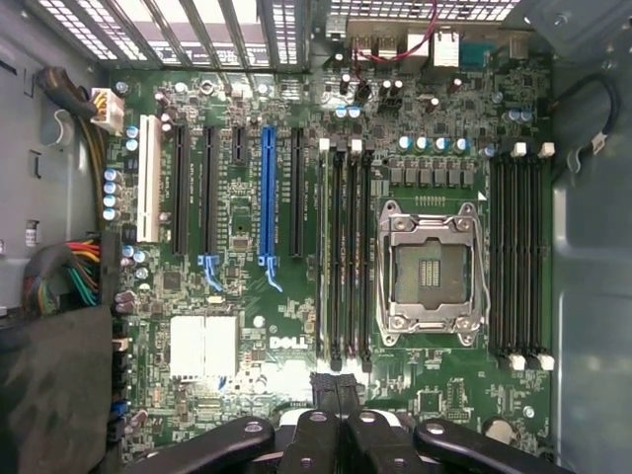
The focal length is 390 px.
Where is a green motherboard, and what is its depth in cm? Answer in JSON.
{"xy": [277, 262], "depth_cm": 27.7}
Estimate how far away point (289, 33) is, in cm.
22.9
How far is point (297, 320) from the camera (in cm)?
27.6
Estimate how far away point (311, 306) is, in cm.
27.7
